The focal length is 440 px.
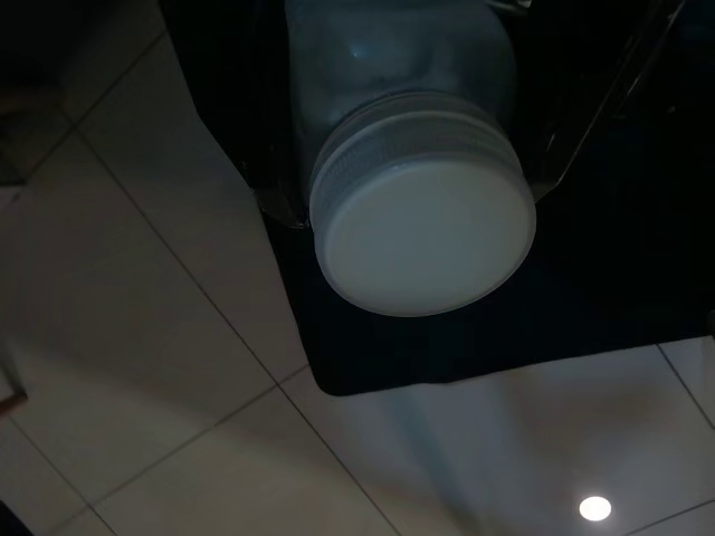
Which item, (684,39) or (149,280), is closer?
(684,39)

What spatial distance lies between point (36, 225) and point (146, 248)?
23.0cm

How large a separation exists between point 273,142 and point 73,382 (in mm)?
1001

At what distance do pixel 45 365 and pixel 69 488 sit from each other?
0.279 meters

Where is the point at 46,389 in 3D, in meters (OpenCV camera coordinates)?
(-0.626, 0.226, 0.891)

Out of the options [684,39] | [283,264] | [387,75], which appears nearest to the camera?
[387,75]

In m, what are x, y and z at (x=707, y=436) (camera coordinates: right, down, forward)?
(0.554, 0.249, 0.691)

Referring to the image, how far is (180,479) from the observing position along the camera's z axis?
2.907 ft

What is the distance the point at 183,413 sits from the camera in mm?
856

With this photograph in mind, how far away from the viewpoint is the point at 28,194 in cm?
82.4

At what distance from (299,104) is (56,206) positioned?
0.935 m

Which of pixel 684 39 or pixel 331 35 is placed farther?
pixel 684 39

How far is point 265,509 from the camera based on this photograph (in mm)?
872

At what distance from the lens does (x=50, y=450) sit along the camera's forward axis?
0.922 meters

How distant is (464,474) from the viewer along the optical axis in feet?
2.637

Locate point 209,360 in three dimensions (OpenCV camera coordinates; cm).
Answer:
(-27.4, 15.5, 83.0)

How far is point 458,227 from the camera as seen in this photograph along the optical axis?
6.3 centimetres

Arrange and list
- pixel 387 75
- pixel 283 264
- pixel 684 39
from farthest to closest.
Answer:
1. pixel 283 264
2. pixel 684 39
3. pixel 387 75

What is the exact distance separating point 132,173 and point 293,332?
402mm

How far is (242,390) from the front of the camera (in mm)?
833

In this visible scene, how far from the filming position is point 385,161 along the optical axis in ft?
0.192

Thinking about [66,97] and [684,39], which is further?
[66,97]

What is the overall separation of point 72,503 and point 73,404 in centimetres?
23.8
